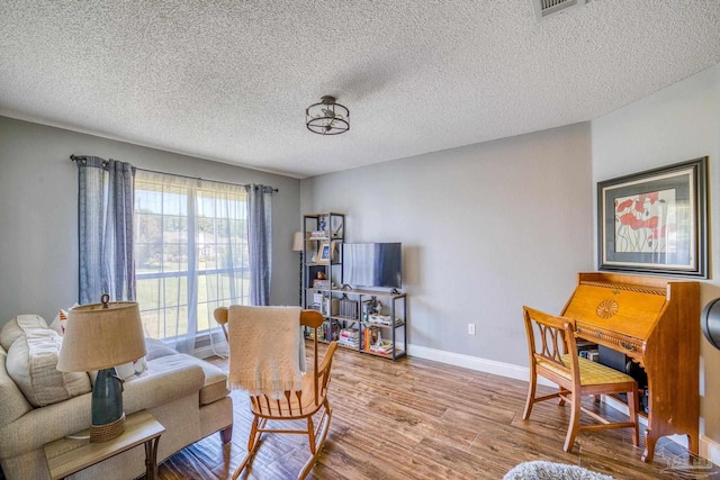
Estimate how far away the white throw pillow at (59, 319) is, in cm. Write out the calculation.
Endpoints: (69, 306), (60, 334)
Physical size ≈ 22.4 cm
Size in pixels = √((69 − 60)² + (334 − 306)²) = 29 px
Focal length ≈ 310 px
Distance = focal length × physical size ÷ size in pixels = 310 × 22.4 ÷ 29 = 239.4 cm
